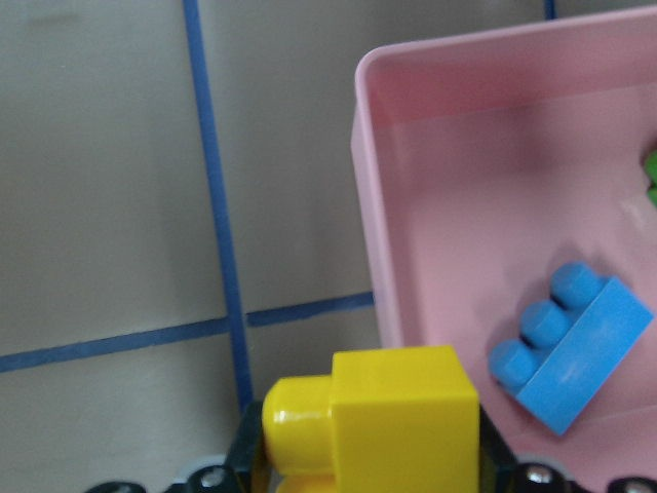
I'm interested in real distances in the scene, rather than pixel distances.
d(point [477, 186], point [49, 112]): 28.8 cm.
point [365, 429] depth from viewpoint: 13.4 cm.
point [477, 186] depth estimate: 32.6 cm.
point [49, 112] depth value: 31.0 cm.
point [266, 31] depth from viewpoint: 32.1 cm.
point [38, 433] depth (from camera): 30.4 cm.
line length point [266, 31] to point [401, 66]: 13.3 cm.
